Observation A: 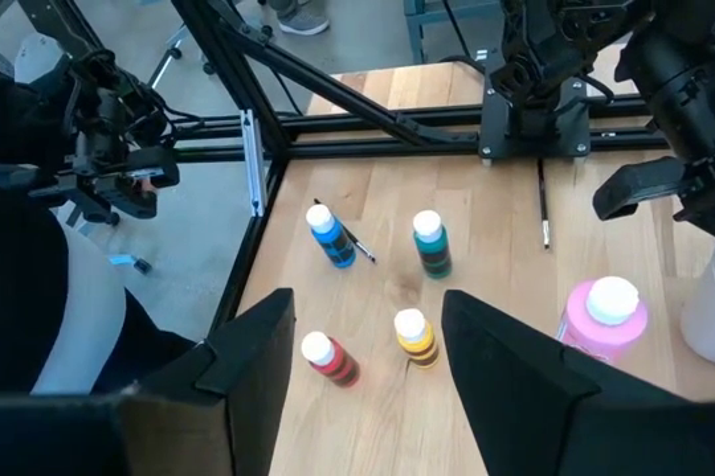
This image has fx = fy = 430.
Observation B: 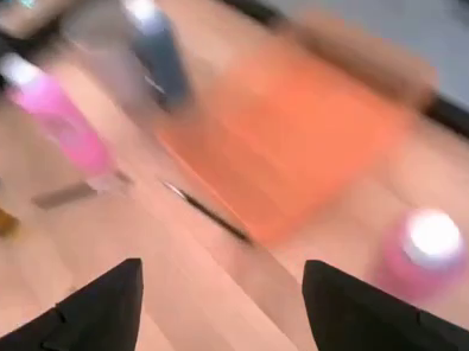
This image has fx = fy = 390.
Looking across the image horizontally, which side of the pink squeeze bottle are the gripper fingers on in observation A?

left

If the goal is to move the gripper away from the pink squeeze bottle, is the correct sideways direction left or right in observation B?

right

